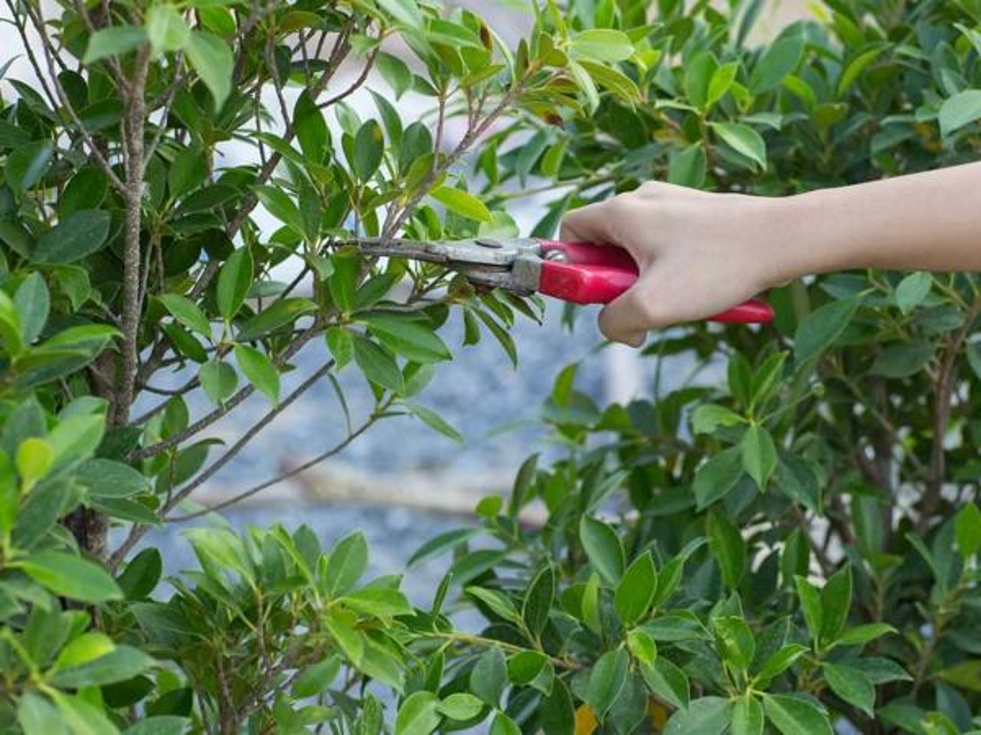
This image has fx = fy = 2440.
> Is the thin twig located at <219, 461> nearer the camera than the green leaf located at <71, 577>, or is it the reverse?
the green leaf
> So how far away from us is the pruning shears located at <543, 270> in this picture?
1150 millimeters
> Let me know the length of the pruning shears located at <543, 270>.
200 millimeters
> In the real world, how long is the red handle located at <613, 278>?
111 millimeters
